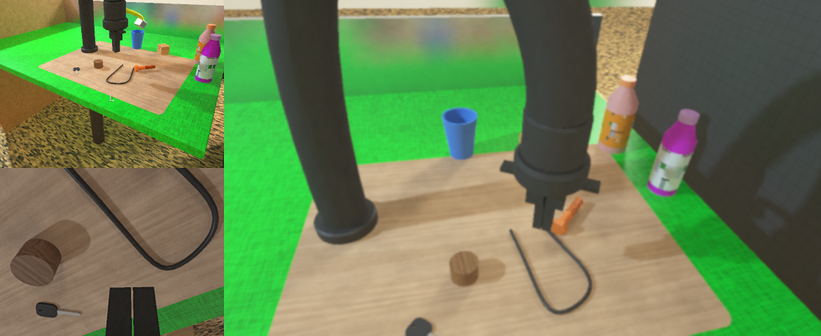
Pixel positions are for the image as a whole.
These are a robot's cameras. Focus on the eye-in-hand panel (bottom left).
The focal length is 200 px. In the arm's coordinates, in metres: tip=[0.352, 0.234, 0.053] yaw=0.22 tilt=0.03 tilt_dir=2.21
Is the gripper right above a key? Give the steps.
Key: pixel (52, 310)
Spot straight below the gripper: (131, 219)
Offset right in the image ≈ -0.107 m
Offset up in the image ≈ -0.131 m
Image right, in the arm's axes = (cos(yaw), sin(yaw)) = (cos(0.22), sin(0.22)) = (0.976, 0.218)
Image up, in the arm's axes = (-sin(yaw), cos(yaw)) = (-0.218, 0.976)
Move = offset right · image right + offset up · image up = -0.107 · (0.976, 0.218) + (-0.131) · (-0.218, 0.976) = (-0.076, -0.151) m
Goal = tip + move = (0.352, 0.234) + (-0.076, -0.151) = (0.276, 0.083) m
Distance to move = √((-0.076)² + (-0.151)²) = 0.169 m
Lined up (within 0.02 m)? 0.169 ≥ 0.02, so no
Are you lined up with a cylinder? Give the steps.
Cylinder: pixel (36, 262)
Spot straight below the gripper: (131, 219)
Offset right in the image ≈ -0.087 m
Offset up in the image ≈ -0.028 m
Image right, in the arm's axes = (cos(yaw), sin(yaw)) = (cos(0.22), sin(0.22)) = (0.976, 0.218)
Image up, in the arm's axes = (-sin(yaw), cos(yaw)) = (-0.218, 0.976)
Move = offset right · image right + offset up · image up = -0.087 · (0.976, 0.218) + (-0.028) · (-0.218, 0.976) = (-0.079, -0.046) m
Goal = tip + move = (0.352, 0.234) + (-0.079, -0.046) = (0.273, 0.188) m
Distance to move = √((-0.079)² + (-0.046)²) = 0.091 m
Lined up (within 0.02 m)? 0.091 ≥ 0.02, so no
